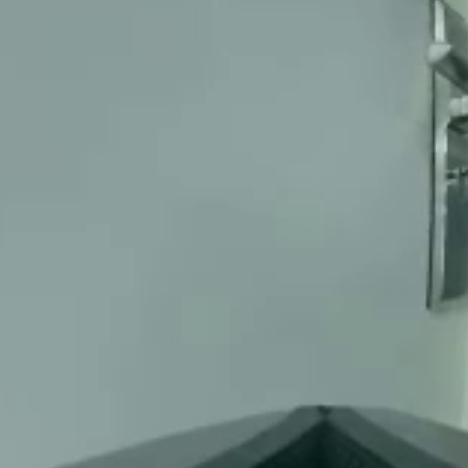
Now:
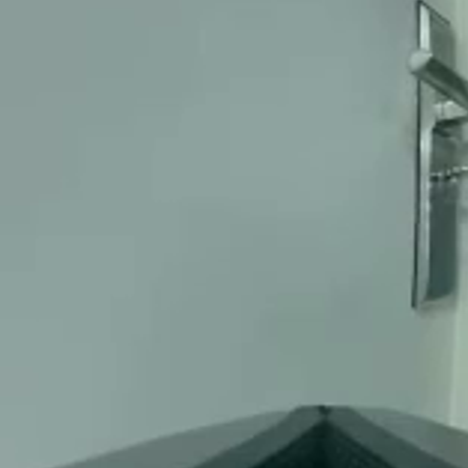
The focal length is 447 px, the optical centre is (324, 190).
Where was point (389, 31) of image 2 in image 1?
[400, 26]
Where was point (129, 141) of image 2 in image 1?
[139, 131]
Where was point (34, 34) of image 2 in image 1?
[40, 15]
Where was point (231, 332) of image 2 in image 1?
[243, 333]
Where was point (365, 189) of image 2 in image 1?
[380, 186]
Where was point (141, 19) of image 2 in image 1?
[153, 3]
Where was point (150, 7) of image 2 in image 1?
out of view
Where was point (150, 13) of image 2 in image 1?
out of view
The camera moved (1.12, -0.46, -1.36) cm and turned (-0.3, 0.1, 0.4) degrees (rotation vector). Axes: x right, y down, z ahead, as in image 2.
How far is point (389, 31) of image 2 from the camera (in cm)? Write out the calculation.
Same point in image 1: (400, 26)
Lens distortion: too large to triangulate
Depth by eye ≈ 43.7 cm
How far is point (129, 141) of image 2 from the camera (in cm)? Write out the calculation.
Same point in image 1: (139, 131)
Lens distortion: too large to triangulate
Depth by eye ≈ 25.2 cm
